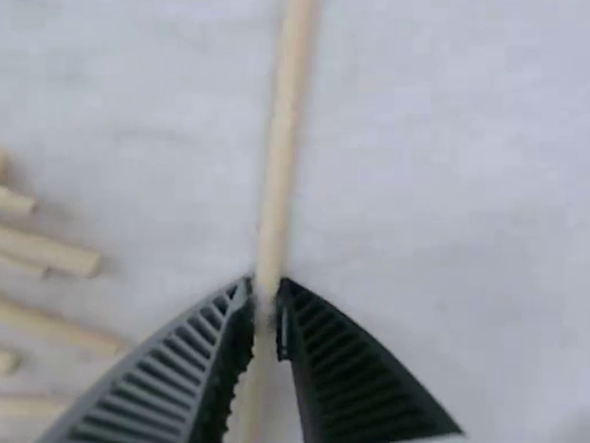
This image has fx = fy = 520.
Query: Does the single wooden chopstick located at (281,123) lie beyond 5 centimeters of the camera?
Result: Yep
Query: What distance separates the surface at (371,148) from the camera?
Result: 11.8 centimeters
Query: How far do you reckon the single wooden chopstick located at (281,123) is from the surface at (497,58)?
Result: 4.7 centimeters
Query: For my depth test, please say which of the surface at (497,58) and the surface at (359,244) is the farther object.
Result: The surface at (359,244)
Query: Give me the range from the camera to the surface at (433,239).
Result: 13.2 centimeters
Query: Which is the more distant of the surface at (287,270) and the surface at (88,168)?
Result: The surface at (287,270)
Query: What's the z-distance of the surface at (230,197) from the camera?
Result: 12.0 centimeters
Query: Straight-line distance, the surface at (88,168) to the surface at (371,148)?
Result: 6.3 centimeters
